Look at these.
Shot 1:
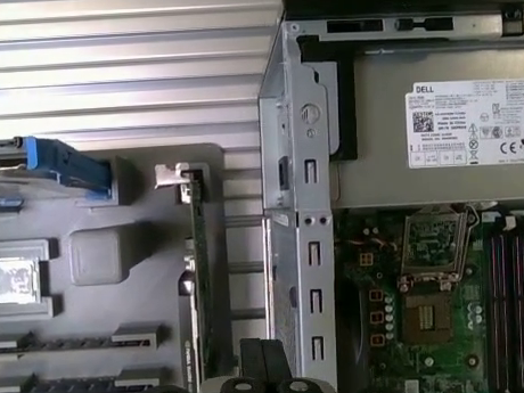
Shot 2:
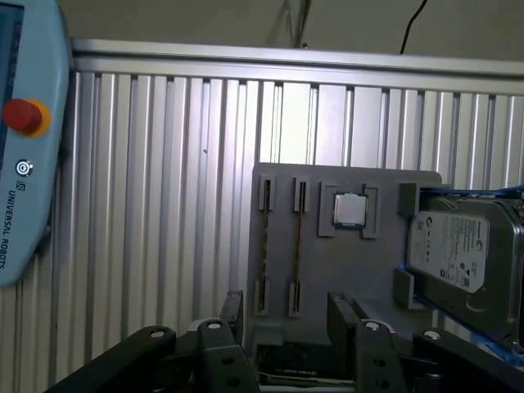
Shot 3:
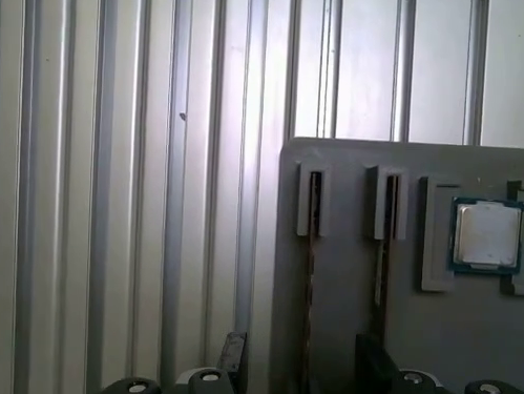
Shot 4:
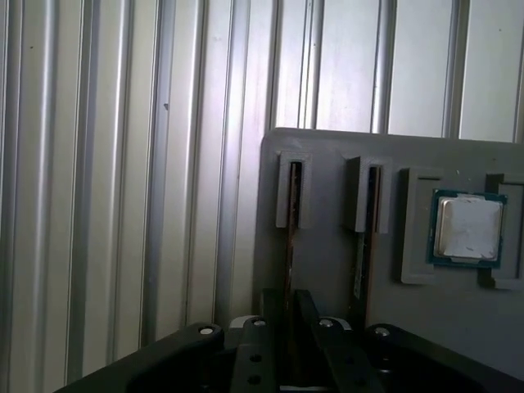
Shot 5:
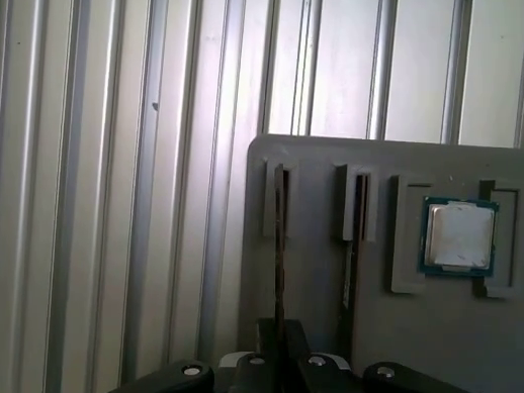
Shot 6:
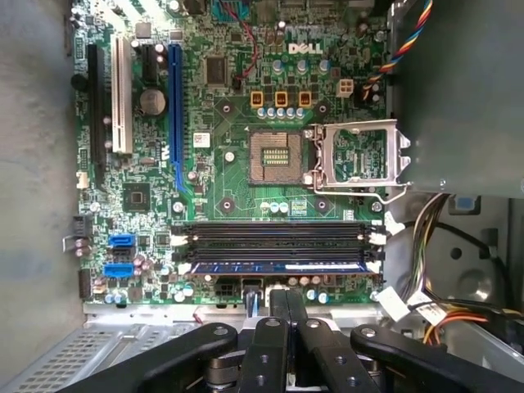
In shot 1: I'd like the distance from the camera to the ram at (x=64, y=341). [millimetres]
354 mm
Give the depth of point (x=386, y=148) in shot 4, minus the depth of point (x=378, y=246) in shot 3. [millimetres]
-42 mm
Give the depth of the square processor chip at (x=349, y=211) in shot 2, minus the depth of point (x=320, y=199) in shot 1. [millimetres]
128 mm
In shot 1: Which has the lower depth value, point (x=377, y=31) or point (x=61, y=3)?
Point (x=377, y=31)
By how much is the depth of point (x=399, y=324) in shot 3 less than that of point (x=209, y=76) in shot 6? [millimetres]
41 mm
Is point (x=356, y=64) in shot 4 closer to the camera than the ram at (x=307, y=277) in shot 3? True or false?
True
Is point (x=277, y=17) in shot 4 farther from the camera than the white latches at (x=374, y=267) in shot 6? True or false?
False
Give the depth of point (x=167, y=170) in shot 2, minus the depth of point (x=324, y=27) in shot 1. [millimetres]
139 mm
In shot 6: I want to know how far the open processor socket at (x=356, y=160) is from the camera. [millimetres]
254 mm
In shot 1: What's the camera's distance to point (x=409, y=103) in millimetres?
231 mm
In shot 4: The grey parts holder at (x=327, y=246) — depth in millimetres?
167 mm
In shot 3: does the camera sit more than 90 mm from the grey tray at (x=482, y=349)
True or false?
True
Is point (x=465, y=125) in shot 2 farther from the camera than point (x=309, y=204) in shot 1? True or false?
True
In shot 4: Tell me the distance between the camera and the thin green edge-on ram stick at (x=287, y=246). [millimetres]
150 mm
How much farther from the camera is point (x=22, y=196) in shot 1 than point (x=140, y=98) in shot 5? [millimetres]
122 mm
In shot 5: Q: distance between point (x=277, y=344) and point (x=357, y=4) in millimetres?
172 mm
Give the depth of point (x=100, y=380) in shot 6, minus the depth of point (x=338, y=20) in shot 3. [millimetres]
-142 mm
